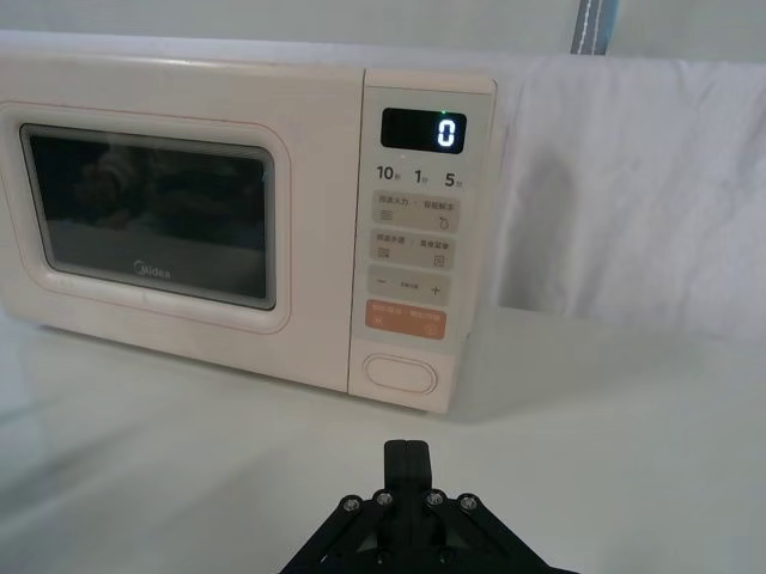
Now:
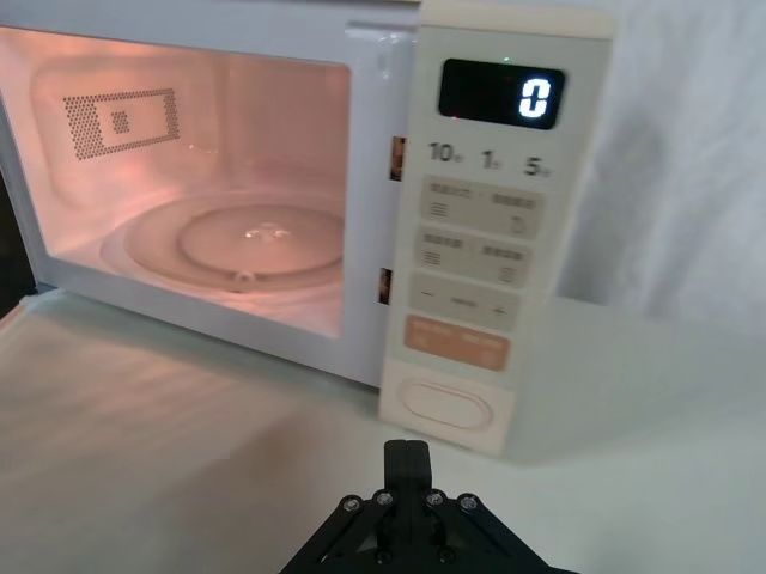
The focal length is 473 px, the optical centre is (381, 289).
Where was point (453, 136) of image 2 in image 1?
[392, 161]
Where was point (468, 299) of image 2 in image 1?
[412, 282]
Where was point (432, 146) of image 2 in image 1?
[379, 169]
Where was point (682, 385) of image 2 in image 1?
[596, 365]
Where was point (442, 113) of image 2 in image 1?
[384, 145]
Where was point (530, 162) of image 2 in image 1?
[448, 176]
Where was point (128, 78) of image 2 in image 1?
hidden
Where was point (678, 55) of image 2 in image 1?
[573, 108]
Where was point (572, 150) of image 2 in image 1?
[475, 167]
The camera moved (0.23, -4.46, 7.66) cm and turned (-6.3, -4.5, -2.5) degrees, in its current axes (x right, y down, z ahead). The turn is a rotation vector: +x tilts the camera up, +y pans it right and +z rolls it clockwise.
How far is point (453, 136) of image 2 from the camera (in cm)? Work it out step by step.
Same point in image 1: (392, 161)
Lens distortion: small
Corrected for the turn = (392, 161) rotated by (6.3, 4.5, 2.5) degrees = (437, 104)
Disparity in y = 104 - 136 = -32 px
Pixels from centre = 104 - 289 = -185 px
Depth = (focal length · move down - pixels from centre · move ahead) / disparity = (473 · (-4.46) - (-185) · 7.66) / (-32) = (-2109.58 - (-1417.1)) / (-32) = -692.48 / (-32) = 21.6 cm
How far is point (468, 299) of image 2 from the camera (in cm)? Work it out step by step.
Same point in image 1: (412, 282)
Lens distortion: small
Corrected for the turn = (412, 282) rotated by (6.3, 4.5, 2.5) degrees = (451, 232)
Disparity in y = 232 - 299 = -67 px
Pixels from centre = 232 - 289 = -57 px
Depth = (focal length · move down - pixels from centre · move ahead) / disparity = (473 · (-4.46) - (-57) · 7.66) / (-67) = (-2109.58 - (-436.62)) / (-67) = -1672.96 / (-67) = 25.0 cm
